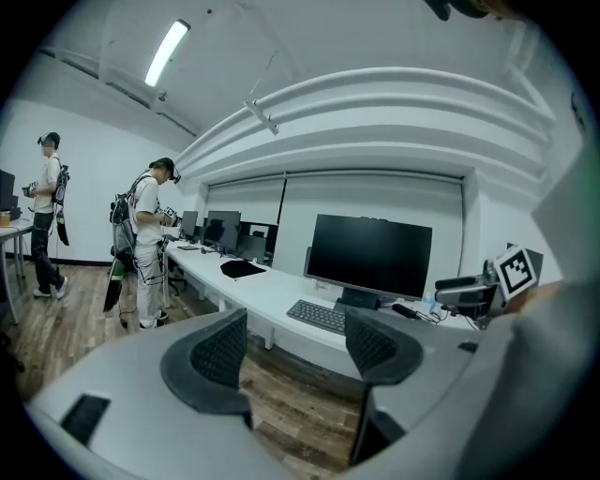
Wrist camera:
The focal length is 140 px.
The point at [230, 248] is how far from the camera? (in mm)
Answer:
1301 mm
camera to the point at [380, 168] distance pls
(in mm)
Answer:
1100 mm
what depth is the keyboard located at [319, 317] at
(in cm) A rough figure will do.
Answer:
50 cm
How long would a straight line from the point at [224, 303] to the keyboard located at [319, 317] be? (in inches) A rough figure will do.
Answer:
20 in
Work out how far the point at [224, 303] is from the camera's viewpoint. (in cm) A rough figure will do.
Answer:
66 cm
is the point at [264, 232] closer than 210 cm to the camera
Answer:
yes
